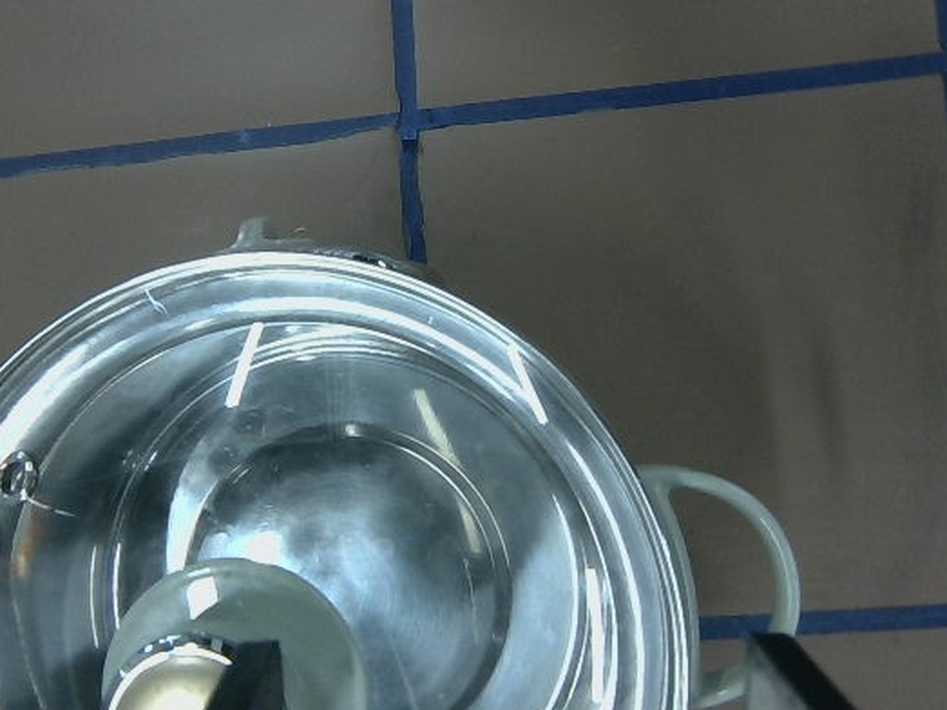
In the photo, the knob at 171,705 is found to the left of the gripper.
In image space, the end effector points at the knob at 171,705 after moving down.
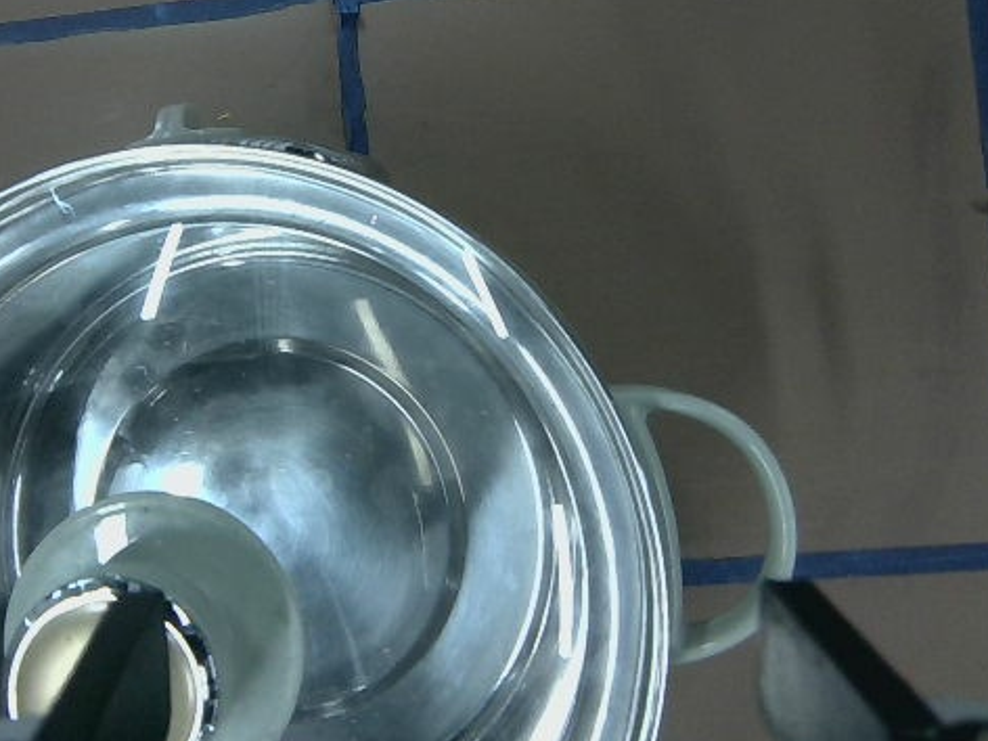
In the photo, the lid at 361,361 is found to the left of the gripper.
